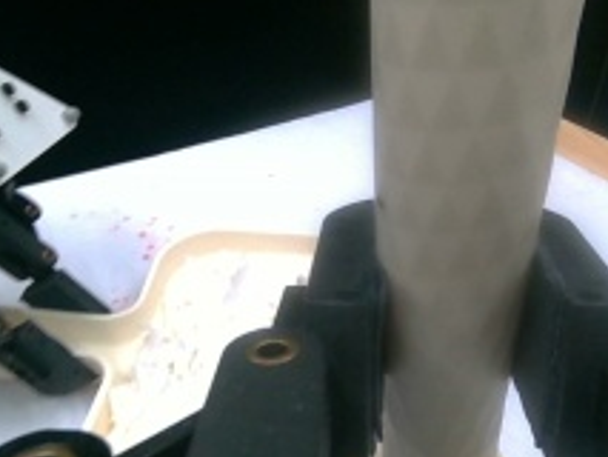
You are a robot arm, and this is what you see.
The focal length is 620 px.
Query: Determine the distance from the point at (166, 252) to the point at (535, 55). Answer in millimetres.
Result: 301 mm
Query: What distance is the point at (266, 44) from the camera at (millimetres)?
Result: 985 mm
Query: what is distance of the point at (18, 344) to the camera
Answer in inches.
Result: 10.4 in
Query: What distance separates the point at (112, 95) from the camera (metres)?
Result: 0.885 m
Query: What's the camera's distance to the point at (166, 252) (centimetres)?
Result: 34.7 cm
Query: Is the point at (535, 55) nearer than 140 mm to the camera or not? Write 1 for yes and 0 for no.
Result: 1
